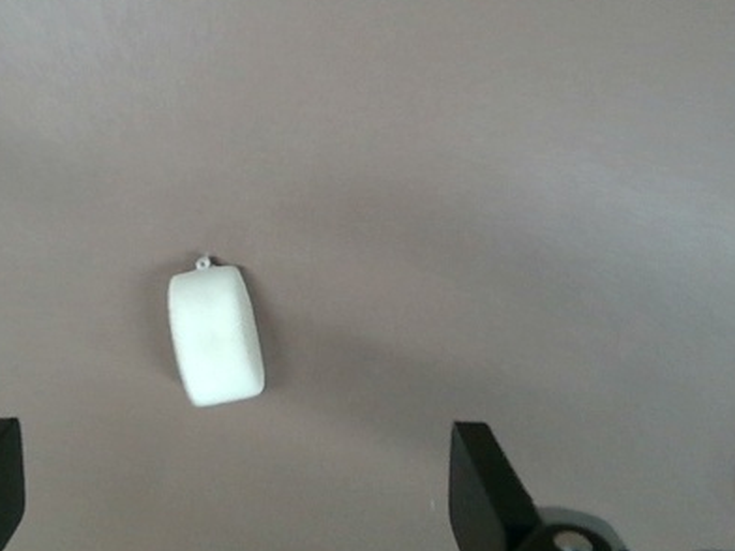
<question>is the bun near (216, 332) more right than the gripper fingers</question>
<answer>No.</answer>
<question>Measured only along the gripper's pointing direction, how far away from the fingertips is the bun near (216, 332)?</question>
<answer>16.9 centimeters.</answer>
